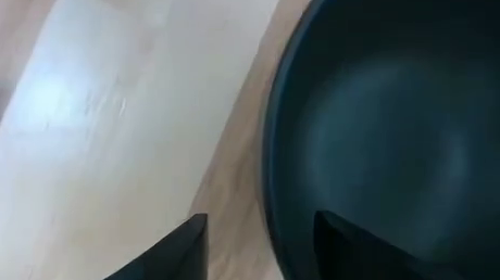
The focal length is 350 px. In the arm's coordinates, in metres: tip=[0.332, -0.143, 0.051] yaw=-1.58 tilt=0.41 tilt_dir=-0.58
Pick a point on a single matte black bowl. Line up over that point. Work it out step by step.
Single matte black bowl: at (420, 153)
Spot straight below the gripper: (222, 207)
Error right in the image ~ 0.082 m
Error up in the image ~ 0.024 m
Image right, in the arm's axes = (cos(yaw), sin(yaw)) = (cos(-1.58), sin(-1.58)) = (-0.009, -1.000)
Image up, in the arm's axes = (-sin(yaw), cos(yaw)) = (1.000, -0.009)
Move = error right * image right + error up * image up = 0.082 * (-0.009, -1.000) + 0.024 * (1.000, -0.009) = (0.023, -0.082) m
Target = tip + move = (0.332, -0.143) + (0.023, -0.082) = (0.355, -0.225) m
Length of the move = sqrt(0.023**2 + (-0.082)**2) = 0.085 m
Lined up before moving (within 0.02 m)? 0.085 >= 0.02, so no
